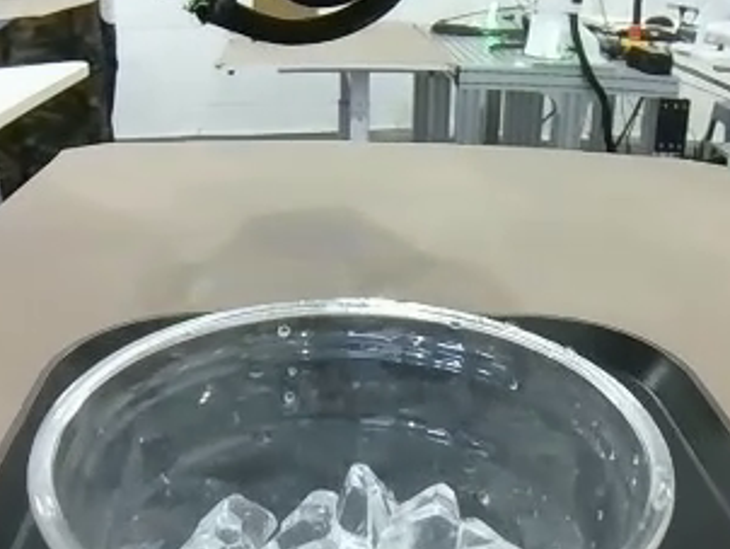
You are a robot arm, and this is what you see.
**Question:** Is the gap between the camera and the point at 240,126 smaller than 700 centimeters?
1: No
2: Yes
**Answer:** 2

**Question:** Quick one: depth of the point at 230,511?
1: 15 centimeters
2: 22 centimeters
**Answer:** 1

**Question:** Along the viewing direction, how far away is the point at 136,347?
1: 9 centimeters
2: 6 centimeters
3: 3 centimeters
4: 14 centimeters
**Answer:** 4

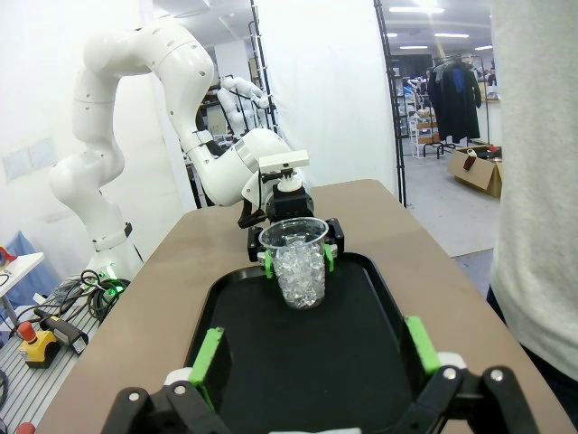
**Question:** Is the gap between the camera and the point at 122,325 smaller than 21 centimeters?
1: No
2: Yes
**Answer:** 1

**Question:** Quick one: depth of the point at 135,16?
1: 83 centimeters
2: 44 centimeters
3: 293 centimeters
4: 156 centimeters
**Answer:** 4

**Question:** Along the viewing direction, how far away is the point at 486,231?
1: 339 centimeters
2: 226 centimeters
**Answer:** 2

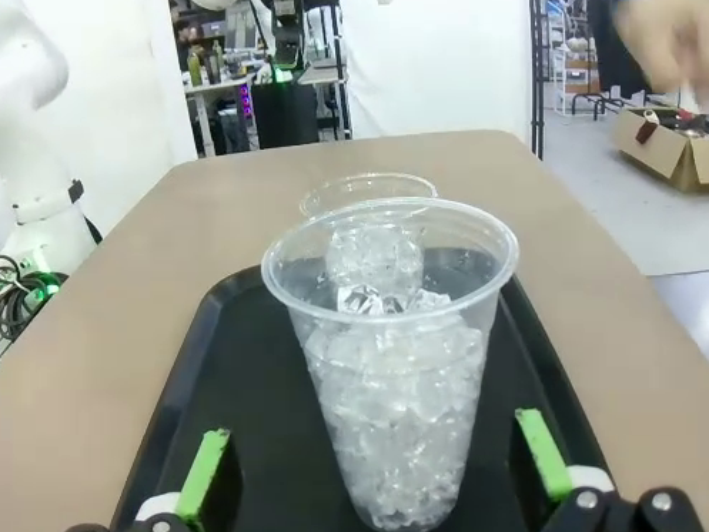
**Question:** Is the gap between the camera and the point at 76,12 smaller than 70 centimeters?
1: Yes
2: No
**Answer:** 2

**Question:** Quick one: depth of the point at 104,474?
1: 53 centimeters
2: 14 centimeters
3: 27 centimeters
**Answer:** 3

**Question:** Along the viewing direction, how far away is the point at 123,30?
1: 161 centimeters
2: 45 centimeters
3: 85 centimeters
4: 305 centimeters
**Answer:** 1

